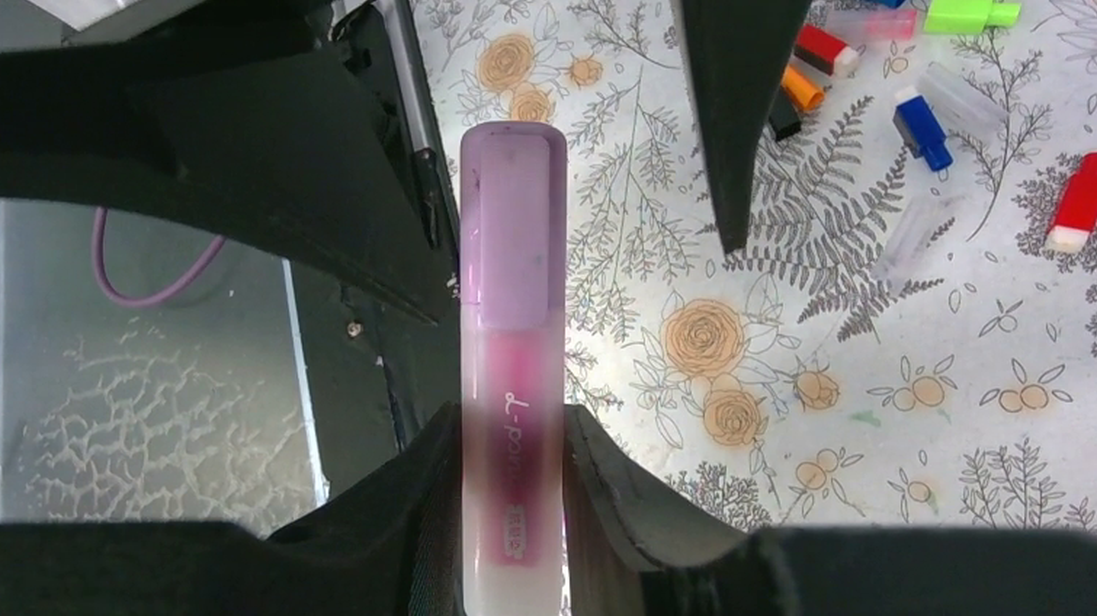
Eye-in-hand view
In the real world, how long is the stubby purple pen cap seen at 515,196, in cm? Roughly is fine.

4 cm

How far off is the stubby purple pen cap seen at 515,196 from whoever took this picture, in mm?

133 mm

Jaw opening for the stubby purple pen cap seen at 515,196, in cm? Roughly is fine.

2 cm

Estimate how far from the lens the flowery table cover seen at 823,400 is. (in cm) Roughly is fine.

28 cm

